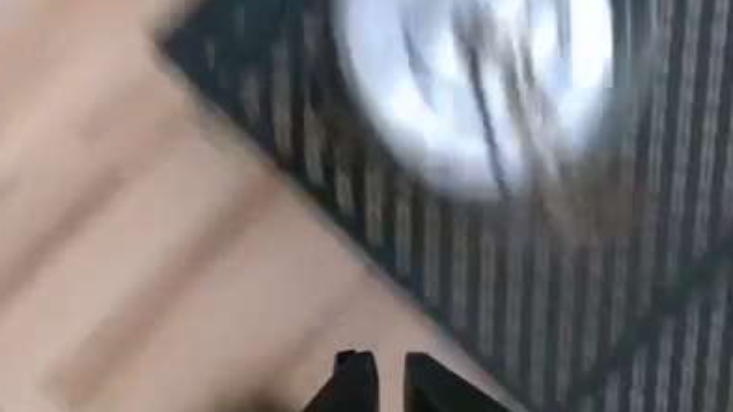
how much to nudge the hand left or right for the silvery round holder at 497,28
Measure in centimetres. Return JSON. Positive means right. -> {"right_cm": 2.7}
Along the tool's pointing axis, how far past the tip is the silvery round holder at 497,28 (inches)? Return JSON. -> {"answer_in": 2.3}
